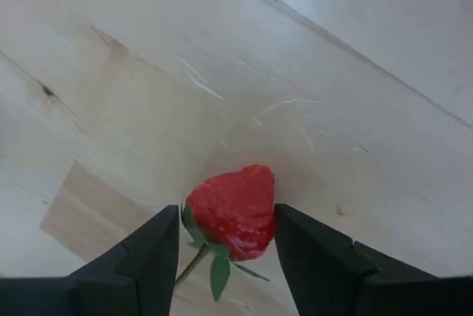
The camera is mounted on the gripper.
Prompt: How close are the fingertips to the strawberry at (229, 214), distance-wise?
Response: 16 mm.

